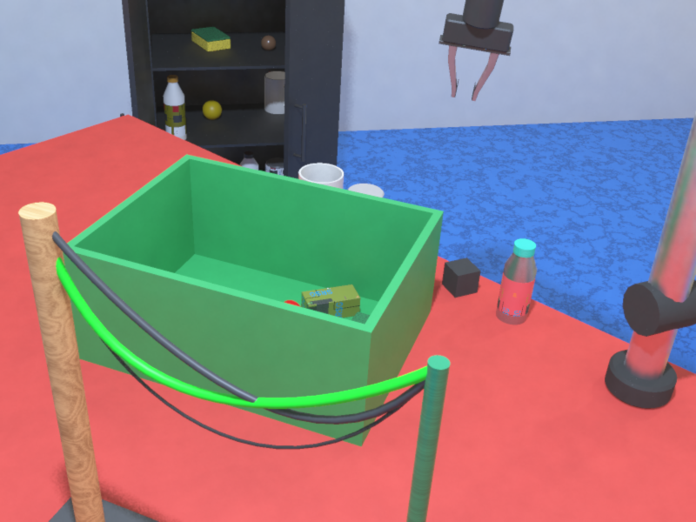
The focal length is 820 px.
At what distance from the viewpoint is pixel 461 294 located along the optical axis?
1.248 m

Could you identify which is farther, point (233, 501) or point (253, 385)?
point (253, 385)

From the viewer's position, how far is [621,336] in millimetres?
2497

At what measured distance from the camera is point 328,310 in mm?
1166

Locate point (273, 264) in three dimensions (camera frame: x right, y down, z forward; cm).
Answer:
(-11.4, 0.5, 125.9)

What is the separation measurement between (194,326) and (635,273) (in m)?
2.174

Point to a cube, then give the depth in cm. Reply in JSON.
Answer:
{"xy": [461, 277], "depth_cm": 123.0}

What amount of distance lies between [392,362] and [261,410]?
17.4 cm

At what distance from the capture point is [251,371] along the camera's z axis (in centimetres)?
97.6

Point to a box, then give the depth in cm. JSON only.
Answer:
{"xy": [332, 301], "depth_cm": 116.1}

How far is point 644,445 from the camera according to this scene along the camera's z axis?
3.279 ft

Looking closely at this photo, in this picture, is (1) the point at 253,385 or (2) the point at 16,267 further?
(2) the point at 16,267

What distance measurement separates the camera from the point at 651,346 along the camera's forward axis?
1.023 m

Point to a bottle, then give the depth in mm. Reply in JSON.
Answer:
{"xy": [517, 284], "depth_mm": 1158}

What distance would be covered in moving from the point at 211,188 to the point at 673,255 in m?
0.654

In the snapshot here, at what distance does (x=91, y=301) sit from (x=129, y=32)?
3.556ft

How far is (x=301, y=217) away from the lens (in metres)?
1.197

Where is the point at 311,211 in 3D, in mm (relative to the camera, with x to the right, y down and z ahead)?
(-52, -71, 1186)

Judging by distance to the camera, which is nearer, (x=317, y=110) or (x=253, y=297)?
(x=253, y=297)

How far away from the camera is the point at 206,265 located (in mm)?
1280
